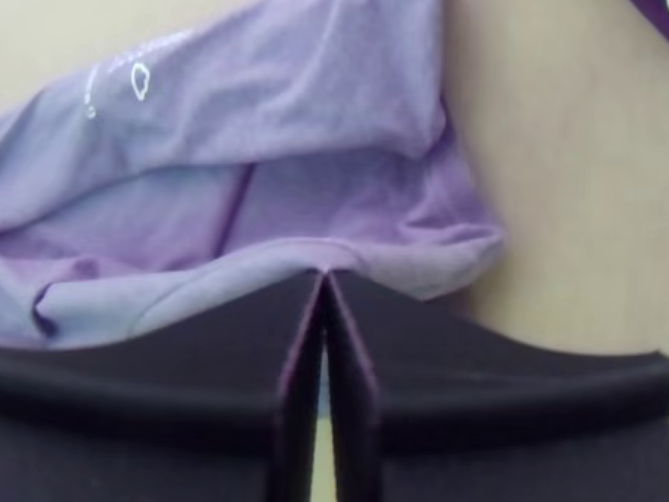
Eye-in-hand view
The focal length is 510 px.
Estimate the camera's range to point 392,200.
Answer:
Roughly 24.6 centimeters from the viewpoint.
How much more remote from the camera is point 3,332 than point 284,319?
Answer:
Roughly 22.8 centimeters.
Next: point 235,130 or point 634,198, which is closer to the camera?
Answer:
Going with point 634,198.
